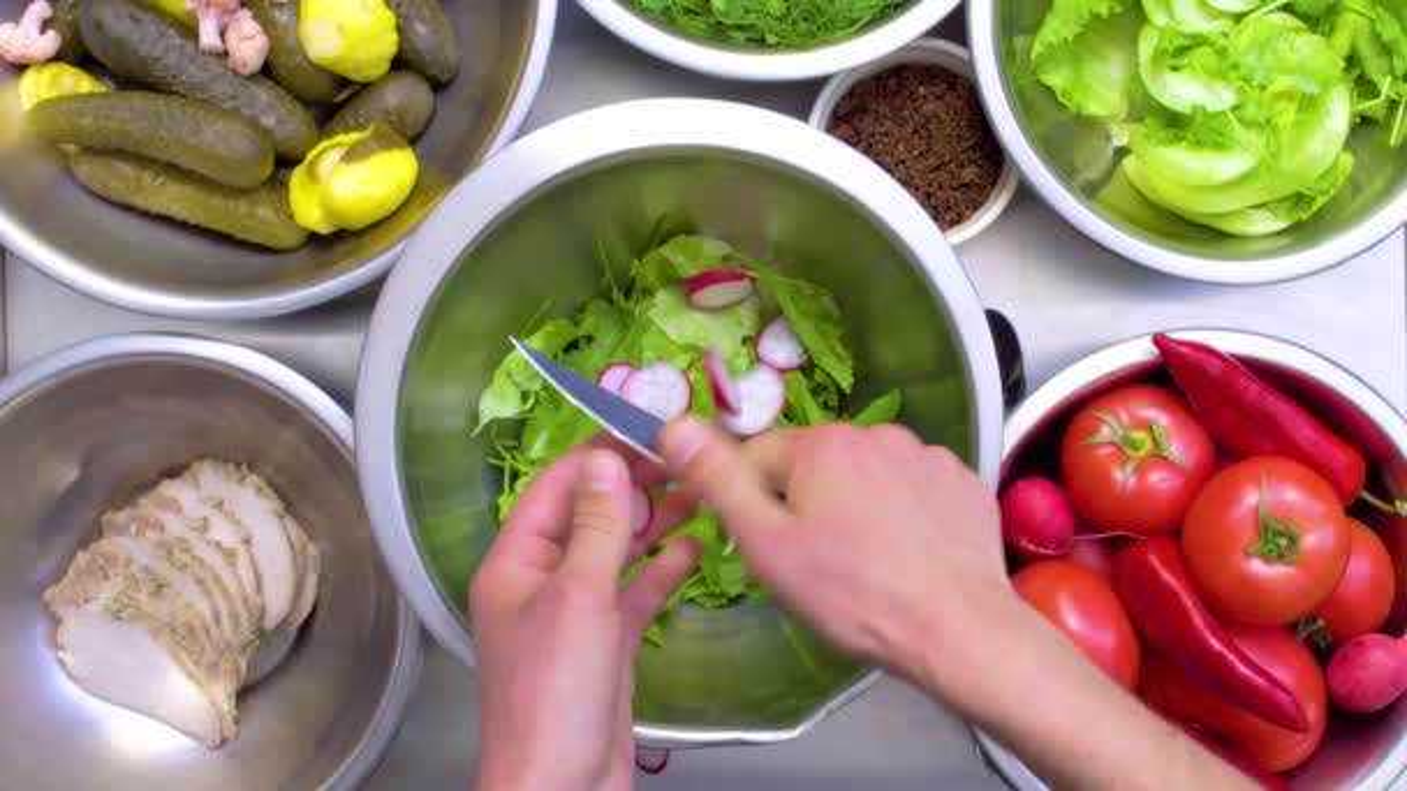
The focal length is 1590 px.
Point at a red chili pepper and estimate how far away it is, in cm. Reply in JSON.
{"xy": [1257, 415], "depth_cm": 70.7}
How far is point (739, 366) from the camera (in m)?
0.751
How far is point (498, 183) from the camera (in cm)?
64.4
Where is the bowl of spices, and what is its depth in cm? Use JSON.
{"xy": [924, 132], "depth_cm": 77.0}
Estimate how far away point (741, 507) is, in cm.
56.8
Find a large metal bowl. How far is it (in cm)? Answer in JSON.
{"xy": [561, 267], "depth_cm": 72.0}
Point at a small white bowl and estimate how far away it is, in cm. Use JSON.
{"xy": [943, 61], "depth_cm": 77.4}
